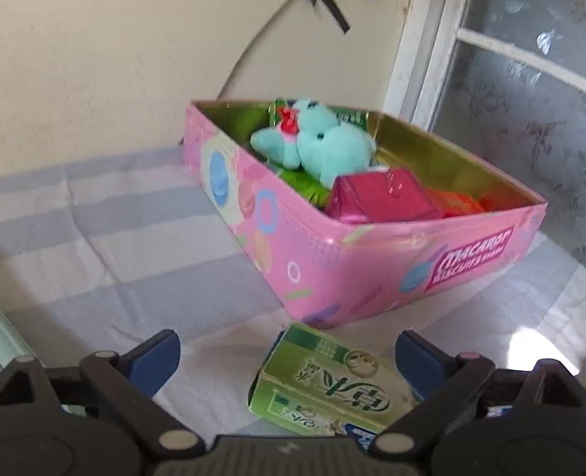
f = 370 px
camera-nearest of the point at 555,138 and the point at 150,241: The point at 150,241.
the point at 57,47 distance from lens: 11 inches.
which nearer the point at 324,192 or the point at 29,301: The point at 29,301.
sensor-to-point at 65,290 distance: 8 inches.
